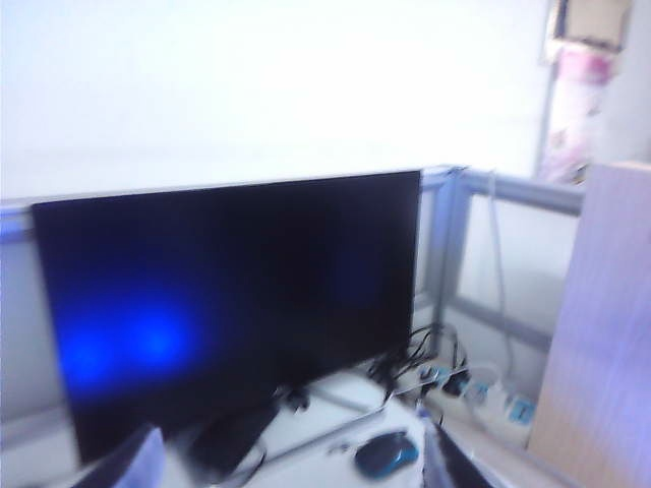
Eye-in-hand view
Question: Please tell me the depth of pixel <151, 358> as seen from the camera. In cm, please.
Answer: 56.5 centimeters

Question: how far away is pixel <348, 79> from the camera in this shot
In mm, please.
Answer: 789 millimeters

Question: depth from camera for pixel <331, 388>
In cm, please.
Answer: 85.3 centimeters

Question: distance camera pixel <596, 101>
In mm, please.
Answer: 1248 millimeters

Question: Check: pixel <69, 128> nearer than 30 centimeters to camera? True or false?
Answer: false

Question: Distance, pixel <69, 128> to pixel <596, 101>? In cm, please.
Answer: 125.6 centimeters

